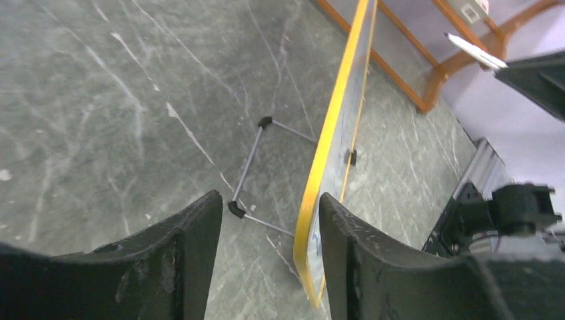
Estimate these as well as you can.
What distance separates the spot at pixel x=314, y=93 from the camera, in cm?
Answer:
50.5
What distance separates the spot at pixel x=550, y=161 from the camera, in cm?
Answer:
70.7
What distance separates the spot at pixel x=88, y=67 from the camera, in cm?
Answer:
33.9
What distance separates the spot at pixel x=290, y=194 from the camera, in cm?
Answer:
42.1
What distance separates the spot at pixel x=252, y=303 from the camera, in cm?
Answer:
34.8
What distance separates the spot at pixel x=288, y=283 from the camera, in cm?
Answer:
37.8
